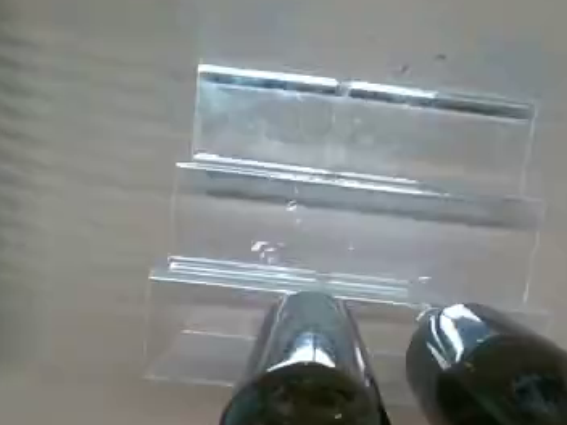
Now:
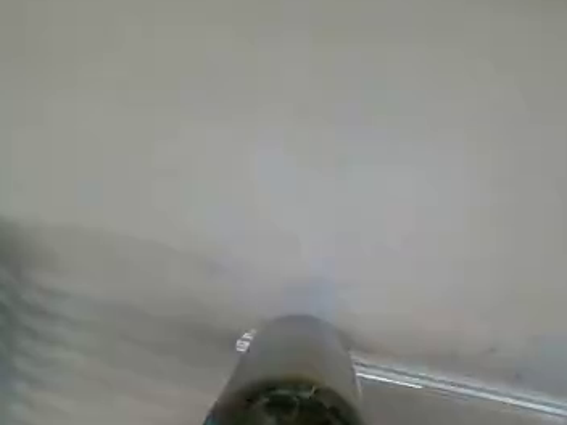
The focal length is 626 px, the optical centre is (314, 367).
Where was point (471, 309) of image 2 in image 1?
[415, 17]
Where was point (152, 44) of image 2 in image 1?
out of view
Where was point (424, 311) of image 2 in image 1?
[372, 24]
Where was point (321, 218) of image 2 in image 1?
out of view
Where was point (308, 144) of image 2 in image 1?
out of view
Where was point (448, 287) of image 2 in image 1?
out of view
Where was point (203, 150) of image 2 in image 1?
out of view
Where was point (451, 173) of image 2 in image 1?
out of view
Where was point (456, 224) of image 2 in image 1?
out of view
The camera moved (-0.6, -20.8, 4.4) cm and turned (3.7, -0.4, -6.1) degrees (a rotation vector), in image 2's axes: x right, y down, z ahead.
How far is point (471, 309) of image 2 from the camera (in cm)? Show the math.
Same point in image 1: (415, 17)
Lens distortion: small
Without the rotation = (415, 17) rotated by (-3.7, 0.4, 6.1) degrees = (450, 80)
Shift in y = 80 - 309 = -229 px
Pixels from centre = 80 - 367 = -287 px
Depth = (focal length * move down - pixels from centre * move ahead) / shift = (626 * (-20.8) - (-287) * 4.4) / (-229) = (-13020.8 - (-1262.8)) / (-229) = -11758 / (-229) = 51.3 cm
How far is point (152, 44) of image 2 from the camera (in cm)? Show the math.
Same point in image 1: out of view, so can't triangulate
Depth by eye ≈ 47.5 cm
